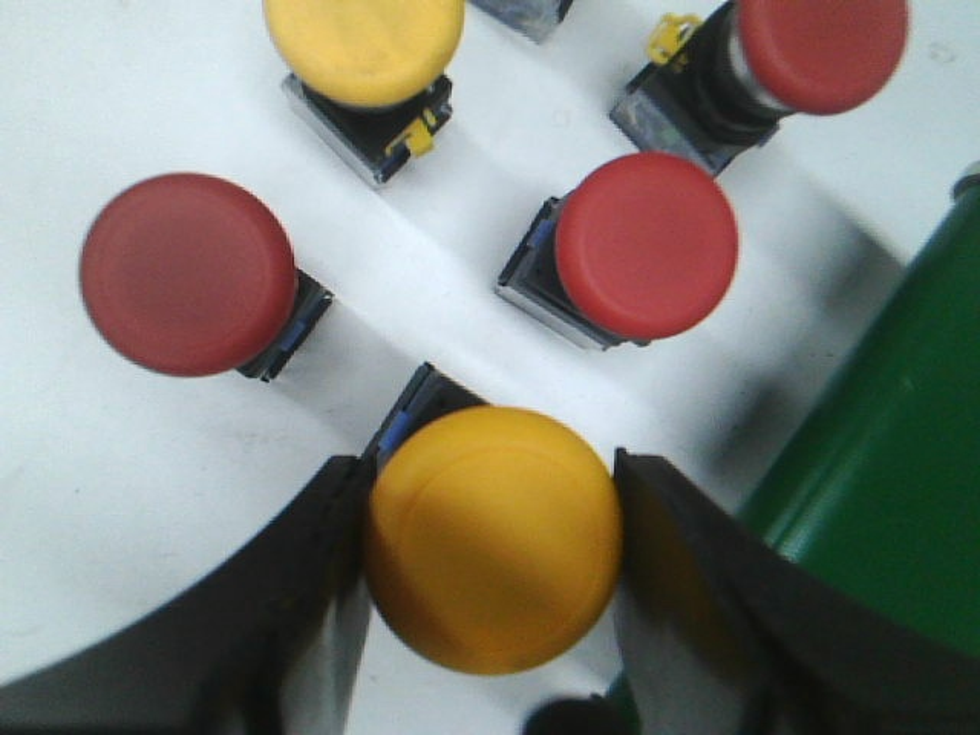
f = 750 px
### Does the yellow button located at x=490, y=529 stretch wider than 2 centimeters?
yes

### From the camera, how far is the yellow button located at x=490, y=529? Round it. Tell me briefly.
Approximately 11 centimeters.

